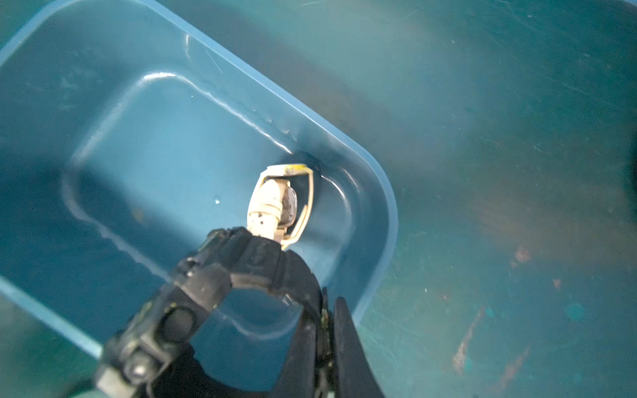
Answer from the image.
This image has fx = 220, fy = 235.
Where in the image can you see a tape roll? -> This photo doesn't show any tape roll.
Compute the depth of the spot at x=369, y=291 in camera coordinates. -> about 13.2 centimetres
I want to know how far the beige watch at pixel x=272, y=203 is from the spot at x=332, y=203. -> about 6.6 centimetres
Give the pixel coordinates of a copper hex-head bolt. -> I don't see any copper hex-head bolt in this image.
